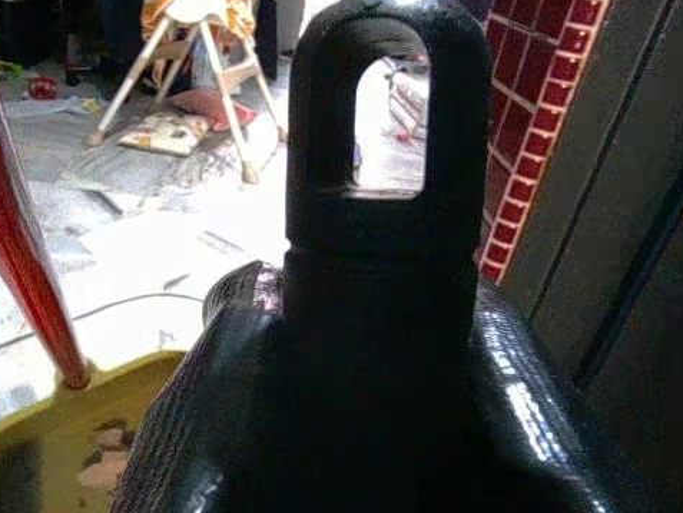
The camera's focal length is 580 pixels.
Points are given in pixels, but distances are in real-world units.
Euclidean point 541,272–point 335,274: 0.435 m
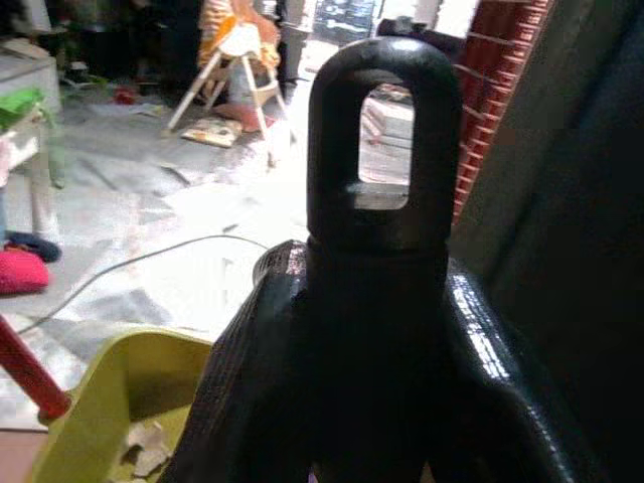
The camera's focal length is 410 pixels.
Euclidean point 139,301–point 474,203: 0.958 m
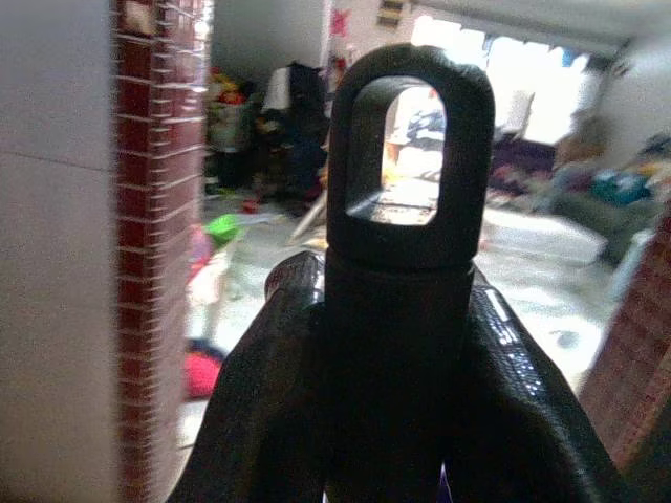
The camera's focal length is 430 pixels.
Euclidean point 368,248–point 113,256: 0.683 m
